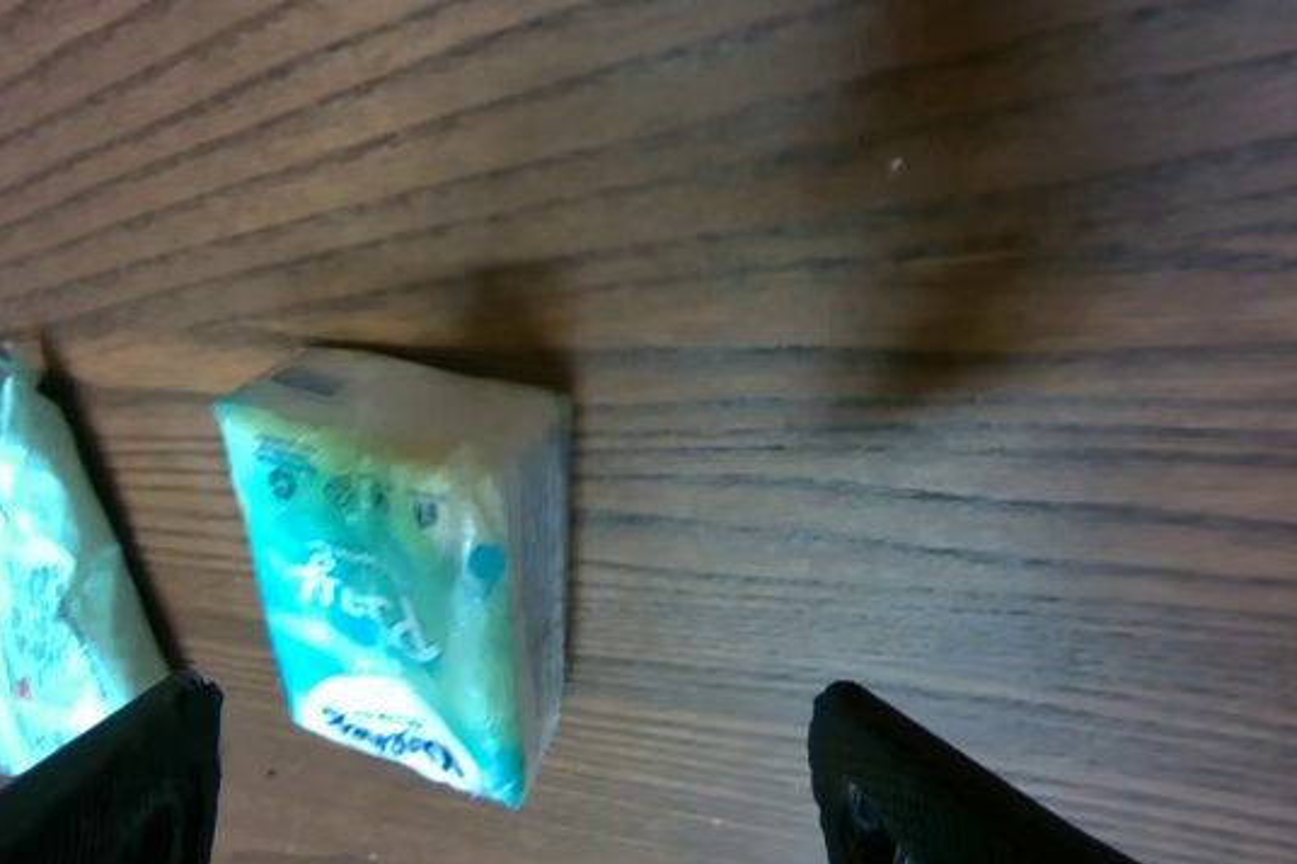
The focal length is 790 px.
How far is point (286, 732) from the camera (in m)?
0.207
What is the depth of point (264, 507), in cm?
12.2
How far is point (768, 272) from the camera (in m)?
0.107
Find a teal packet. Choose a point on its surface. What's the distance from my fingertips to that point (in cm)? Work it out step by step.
Where the fingertips would meet: at (533, 720), depth ≈ 9.5 cm
Teal packet: at (400, 458), depth ≈ 10.9 cm
Ahead = object depth - fingertip depth = 10.9 - 9.5 = 1.4 cm
Right of the fingertips ≈ -1.9 cm
Down from the fingertips ≈ -3.1 cm
Straight-line distance = √(ahead² + right² + down²) = √(1.4² + (-1.9)² + (-3.1)²) = 3.9 cm
